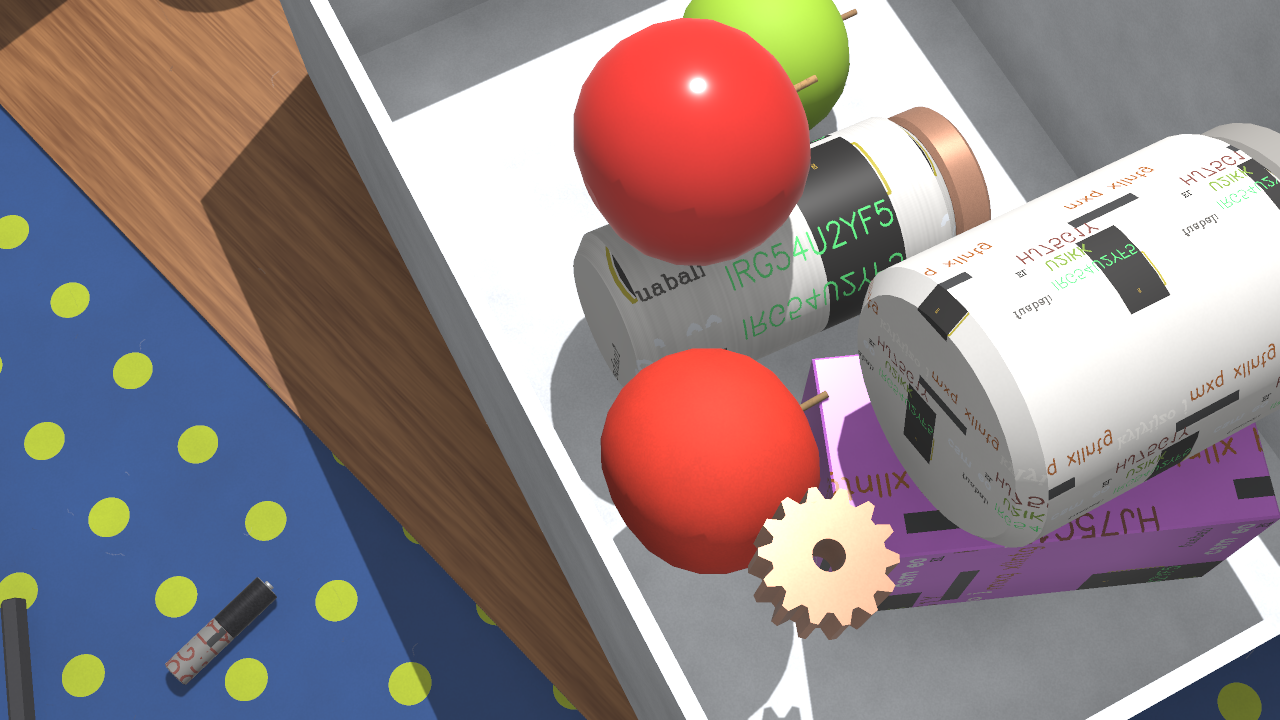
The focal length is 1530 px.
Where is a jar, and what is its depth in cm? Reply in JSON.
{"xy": [805, 265], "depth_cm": 53.1}
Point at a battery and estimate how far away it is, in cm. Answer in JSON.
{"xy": [221, 630], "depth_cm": 54.6}
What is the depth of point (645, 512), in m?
0.471
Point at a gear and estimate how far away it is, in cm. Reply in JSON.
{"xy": [830, 541], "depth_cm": 44.9}
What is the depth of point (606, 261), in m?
0.524
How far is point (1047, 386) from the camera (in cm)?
39.9
